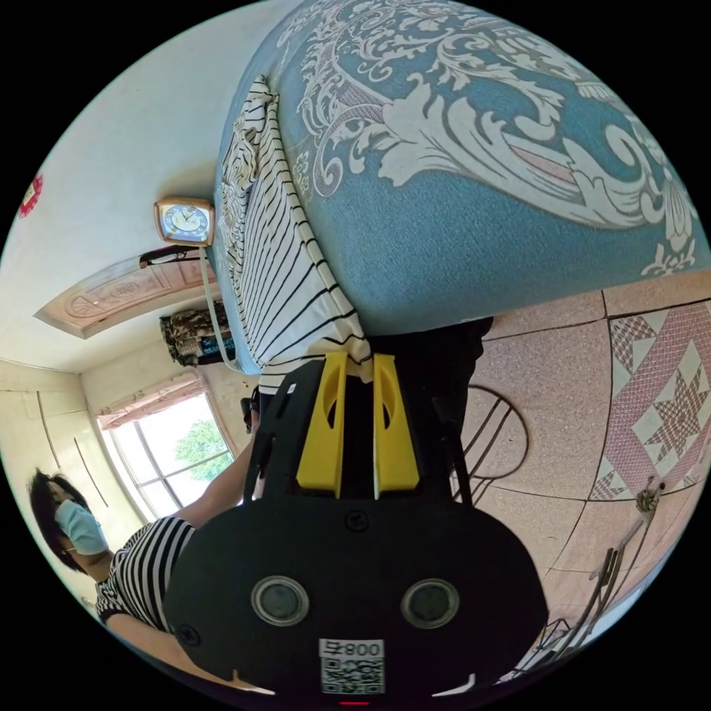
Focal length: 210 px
Query: Where along the depth axis is pixel 502,404, counting from the camera? I need it in centimetres. Number only.
Result: 65.2
Query: How far into the scene is pixel 273,277, counting from the camera? I need it in centimetres. Number only.
Result: 29.7
Query: Depth of pixel 348,203 from the viewer? I need it in centimetres. Number only.
Result: 13.7
Query: How far is pixel 193,261 from me, looking through this camera? I need it in centimetres. Number only.
Result: 147.2
Query: What margin of depth does pixel 248,218 have over pixel 405,184? I need it in centimetres. Number only.
Result: 26.3
Query: Depth estimate for pixel 180,271, please. I need it in centimetres. Number only.
Result: 151.9
